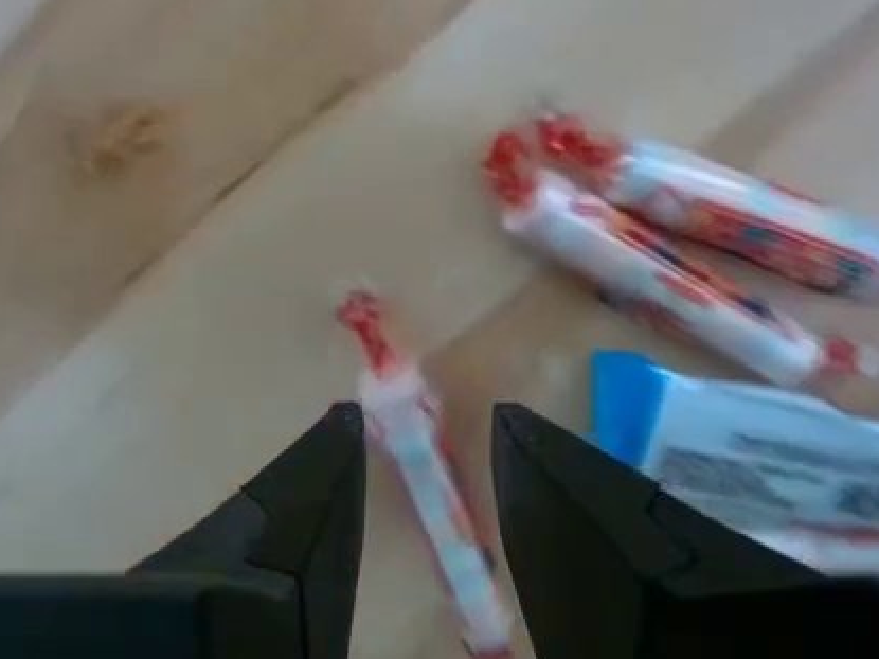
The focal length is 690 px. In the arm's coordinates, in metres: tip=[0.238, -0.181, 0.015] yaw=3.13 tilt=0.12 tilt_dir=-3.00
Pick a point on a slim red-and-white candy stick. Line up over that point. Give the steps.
Slim red-and-white candy stick: pixel (401, 407)
Where the gripper would land: (414, 390)
Offset right in the image ≈ -0.003 m
Offset up in the image ≈ -0.003 m
Image right, in the arm's axes = (cos(yaw), sin(yaw)) = (cos(3.13), sin(3.13)) = (-1.000, 0.012)
Image up, in the arm's axes = (-sin(yaw), cos(yaw)) = (-0.012, -1.000)
Move = offset right * image right + offset up * image up = -0.003 * (-1.000, 0.012) + (-0.003) * (-0.012, -1.000) = (0.003, 0.003) m
New position = tip + move = (0.238, -0.181) + (0.003, 0.003) = (0.241, -0.178) m
Distance to move = sqrt(0.003^2 + 0.003^2) = 0.004 m
Already lined up (within 0.02 m)? 0.004 < 0.02, so yes
